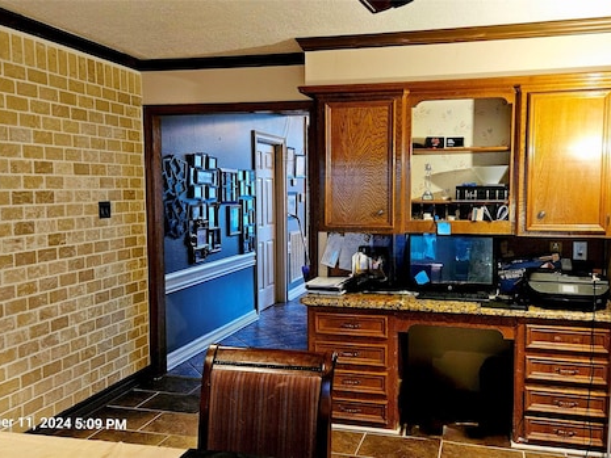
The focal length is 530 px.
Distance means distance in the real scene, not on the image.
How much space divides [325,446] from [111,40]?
2.87 meters

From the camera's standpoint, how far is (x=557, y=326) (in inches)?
108

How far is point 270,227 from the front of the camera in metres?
6.46

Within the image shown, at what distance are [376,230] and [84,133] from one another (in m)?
1.96

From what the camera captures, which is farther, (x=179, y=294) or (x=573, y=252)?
(x=179, y=294)

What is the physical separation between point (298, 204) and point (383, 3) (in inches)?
218

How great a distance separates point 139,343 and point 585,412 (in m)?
3.04

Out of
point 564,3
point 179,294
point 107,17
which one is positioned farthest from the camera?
point 179,294

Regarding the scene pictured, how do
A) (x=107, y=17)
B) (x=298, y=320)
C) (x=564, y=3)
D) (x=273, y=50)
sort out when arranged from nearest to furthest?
(x=564, y=3), (x=107, y=17), (x=273, y=50), (x=298, y=320)

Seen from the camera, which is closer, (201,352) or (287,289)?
(201,352)

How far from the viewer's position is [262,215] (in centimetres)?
618

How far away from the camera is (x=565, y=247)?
3.14 m

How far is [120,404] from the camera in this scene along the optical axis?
3719mm

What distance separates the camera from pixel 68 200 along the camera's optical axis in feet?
11.1

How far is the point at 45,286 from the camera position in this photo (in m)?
3.24

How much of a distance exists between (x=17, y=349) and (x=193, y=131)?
7.36 feet

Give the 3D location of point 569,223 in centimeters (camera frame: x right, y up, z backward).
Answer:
(145, 3, -281)

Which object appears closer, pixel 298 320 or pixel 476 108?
pixel 476 108

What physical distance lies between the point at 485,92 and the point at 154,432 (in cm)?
279

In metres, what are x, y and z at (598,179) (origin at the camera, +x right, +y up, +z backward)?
(1.58, 0.27, -2.74)

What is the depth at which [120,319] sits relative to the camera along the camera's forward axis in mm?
3859

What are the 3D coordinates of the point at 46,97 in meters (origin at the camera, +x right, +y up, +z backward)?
(-1.51, 0.77, -3.25)

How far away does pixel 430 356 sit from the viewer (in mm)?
3497
